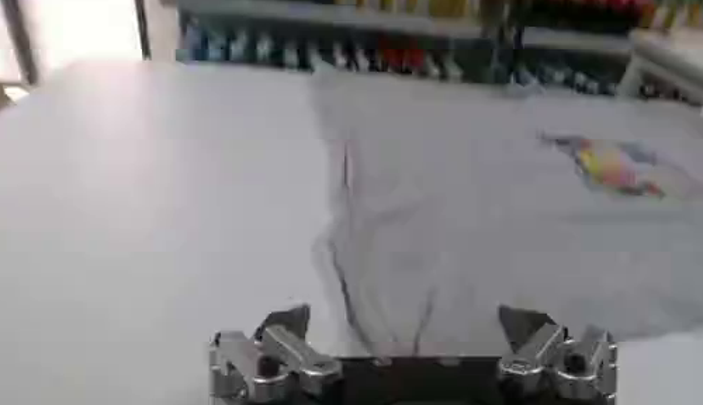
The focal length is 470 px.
Q: What's the camera's distance to point (x=691, y=58)?
A: About 104.7 centimetres
Q: Camera-to-point (x=20, y=11) range?
A: About 176.4 centimetres
Q: Point (x=644, y=13) further away than point (x=123, y=364)?
A: Yes
Q: Estimate the real-world distance between point (x=20, y=11) and point (x=644, y=13).
A: About 215.4 centimetres
Q: how much further is point (x=304, y=229) than point (x=626, y=367) from the cam
A: About 7.0 centimetres
Q: Camera distance of point (x=439, y=9)?
A: About 131.4 centimetres
